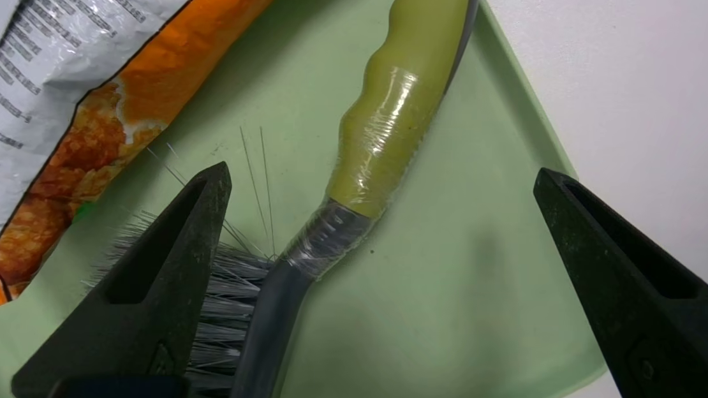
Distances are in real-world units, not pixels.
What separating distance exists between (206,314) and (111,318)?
0.075 meters

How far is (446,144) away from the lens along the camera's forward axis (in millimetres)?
171

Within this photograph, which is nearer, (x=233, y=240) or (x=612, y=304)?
(x=612, y=304)

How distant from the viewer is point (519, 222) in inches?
6.83

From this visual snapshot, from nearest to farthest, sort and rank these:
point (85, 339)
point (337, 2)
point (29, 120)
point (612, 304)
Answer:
point (85, 339), point (612, 304), point (29, 120), point (337, 2)

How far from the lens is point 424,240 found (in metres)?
0.176

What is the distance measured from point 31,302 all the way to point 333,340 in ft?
0.452

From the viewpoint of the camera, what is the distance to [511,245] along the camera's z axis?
17.5 centimetres

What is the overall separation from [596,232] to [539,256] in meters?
0.089

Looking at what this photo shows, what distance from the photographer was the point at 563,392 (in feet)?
0.578

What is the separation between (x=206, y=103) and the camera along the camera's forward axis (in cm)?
17.3

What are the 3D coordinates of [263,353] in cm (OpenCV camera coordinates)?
(-3.0, 5.2, 13.9)

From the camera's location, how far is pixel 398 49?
13.4cm

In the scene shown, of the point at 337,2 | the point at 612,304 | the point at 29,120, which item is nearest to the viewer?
the point at 612,304

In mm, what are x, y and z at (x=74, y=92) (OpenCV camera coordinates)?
(-85, -32, 123)

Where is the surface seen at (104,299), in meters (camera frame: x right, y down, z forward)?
(-0.045, 0.018, 0.074)

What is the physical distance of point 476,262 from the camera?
0.176 metres

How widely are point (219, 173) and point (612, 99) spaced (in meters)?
0.159

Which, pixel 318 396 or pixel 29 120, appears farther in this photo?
pixel 318 396

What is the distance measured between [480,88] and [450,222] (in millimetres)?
57

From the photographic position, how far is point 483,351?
0.179 metres

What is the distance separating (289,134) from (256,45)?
0.129 feet
